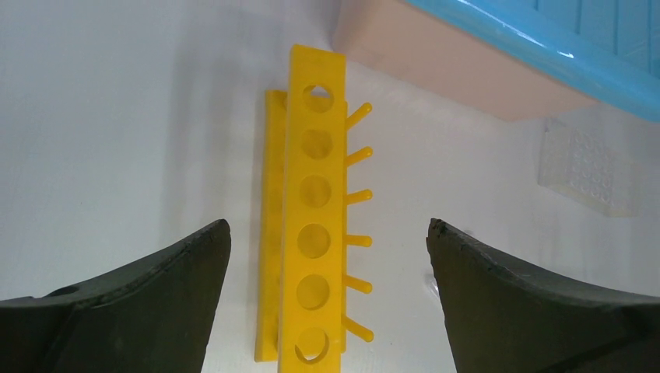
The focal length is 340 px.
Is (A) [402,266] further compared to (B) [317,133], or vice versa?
(A) [402,266]

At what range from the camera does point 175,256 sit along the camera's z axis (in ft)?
0.327

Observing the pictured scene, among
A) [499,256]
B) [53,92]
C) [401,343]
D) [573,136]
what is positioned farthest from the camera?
[573,136]

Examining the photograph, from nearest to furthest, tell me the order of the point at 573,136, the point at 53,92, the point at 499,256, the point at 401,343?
the point at 499,256
the point at 53,92
the point at 401,343
the point at 573,136

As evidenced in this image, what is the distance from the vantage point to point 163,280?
0.089m

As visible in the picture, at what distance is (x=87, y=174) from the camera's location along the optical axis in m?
0.250

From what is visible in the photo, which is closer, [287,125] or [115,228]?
[287,125]

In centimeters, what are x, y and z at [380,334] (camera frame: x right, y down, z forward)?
(4.7, 14.0, 31.7)

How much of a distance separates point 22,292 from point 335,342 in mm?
217

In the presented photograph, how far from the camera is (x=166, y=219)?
265 millimetres

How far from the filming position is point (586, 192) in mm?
441

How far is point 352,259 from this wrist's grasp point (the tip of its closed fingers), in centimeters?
17.6

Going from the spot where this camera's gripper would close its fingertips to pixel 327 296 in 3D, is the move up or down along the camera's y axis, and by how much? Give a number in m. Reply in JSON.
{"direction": "down", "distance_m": 0.051}

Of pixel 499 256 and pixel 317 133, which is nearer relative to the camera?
pixel 499 256

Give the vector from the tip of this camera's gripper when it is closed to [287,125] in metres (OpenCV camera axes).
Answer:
(-0.027, -0.058, 0.069)

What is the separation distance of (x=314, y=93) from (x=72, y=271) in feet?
0.709

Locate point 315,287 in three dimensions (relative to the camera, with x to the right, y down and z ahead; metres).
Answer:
(-0.010, 0.064, 0.212)

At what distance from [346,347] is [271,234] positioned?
0.127 m

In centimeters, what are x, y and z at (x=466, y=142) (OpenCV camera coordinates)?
(15.5, -5.2, 38.3)

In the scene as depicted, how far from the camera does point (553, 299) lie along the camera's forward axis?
0.065 m

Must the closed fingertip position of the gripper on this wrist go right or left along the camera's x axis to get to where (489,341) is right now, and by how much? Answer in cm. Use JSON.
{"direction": "right", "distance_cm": 4.5}

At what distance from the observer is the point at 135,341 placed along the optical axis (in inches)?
3.05

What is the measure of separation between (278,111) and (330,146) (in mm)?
93

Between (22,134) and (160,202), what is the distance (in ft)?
0.339

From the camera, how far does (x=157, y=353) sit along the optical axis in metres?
0.087

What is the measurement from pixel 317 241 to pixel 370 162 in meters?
0.142

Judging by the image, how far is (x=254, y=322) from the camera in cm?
27.9
